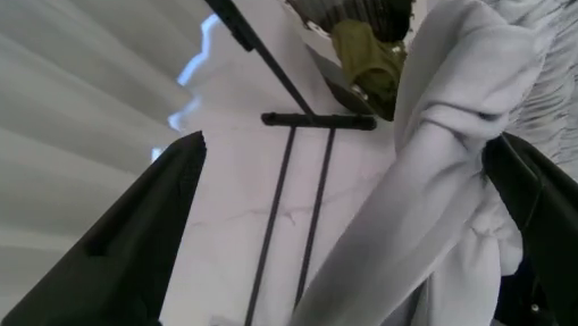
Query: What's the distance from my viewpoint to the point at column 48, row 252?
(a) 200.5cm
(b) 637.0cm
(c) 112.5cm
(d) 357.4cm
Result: c
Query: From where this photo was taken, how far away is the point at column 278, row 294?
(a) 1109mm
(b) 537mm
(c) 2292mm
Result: a
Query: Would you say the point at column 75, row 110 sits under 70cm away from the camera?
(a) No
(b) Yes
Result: a
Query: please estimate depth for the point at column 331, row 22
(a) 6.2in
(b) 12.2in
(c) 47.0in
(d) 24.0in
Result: c
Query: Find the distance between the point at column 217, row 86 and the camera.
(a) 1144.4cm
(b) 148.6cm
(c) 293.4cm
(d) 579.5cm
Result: b
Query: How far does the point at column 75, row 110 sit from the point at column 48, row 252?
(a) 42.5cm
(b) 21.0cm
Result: a
